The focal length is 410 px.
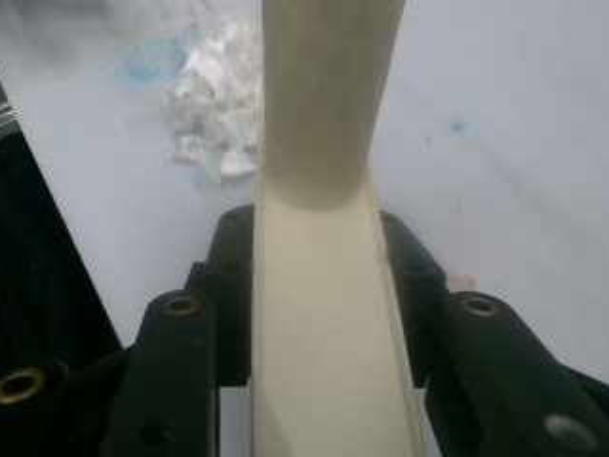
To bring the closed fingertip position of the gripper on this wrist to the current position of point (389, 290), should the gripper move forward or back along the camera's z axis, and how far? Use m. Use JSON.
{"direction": "back", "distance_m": 0.030}

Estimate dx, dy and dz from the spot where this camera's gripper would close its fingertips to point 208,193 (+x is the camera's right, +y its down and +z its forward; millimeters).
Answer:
(-55, -29, 120)

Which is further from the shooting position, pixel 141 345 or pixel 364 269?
pixel 364 269

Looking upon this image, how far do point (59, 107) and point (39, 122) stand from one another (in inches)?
0.68

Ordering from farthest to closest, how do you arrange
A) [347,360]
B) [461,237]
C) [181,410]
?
[461,237] → [347,360] → [181,410]

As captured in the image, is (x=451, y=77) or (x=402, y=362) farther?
(x=451, y=77)

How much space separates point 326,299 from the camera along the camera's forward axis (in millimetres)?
81

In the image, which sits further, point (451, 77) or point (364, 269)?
point (451, 77)

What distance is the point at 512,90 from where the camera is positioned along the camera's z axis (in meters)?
0.276

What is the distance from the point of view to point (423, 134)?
256 mm

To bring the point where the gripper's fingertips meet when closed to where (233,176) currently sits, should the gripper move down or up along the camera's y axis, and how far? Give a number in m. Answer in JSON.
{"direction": "up", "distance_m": 0.039}

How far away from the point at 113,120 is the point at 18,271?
11.1 cm

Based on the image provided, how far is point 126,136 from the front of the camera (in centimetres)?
25.4

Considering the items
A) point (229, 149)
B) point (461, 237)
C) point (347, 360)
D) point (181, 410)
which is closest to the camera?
point (181, 410)

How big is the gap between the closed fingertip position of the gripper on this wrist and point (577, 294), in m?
0.162

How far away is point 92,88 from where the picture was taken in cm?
27.6

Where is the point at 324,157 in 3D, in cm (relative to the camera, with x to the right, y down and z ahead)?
(0.4, -1.5, 8.9)

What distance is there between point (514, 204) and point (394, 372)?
0.190 meters

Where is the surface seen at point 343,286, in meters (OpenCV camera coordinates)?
(0.008, 0.012, 0.083)

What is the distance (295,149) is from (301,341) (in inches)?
1.58

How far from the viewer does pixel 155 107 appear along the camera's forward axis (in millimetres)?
267

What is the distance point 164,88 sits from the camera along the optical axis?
276 mm

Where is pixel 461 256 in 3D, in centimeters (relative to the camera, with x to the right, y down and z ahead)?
(7.9, 1.4, 21.6)

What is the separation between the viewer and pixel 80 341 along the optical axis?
0.230m

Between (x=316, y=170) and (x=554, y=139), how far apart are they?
222 mm

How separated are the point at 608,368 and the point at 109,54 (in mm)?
351

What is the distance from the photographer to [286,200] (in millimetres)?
94
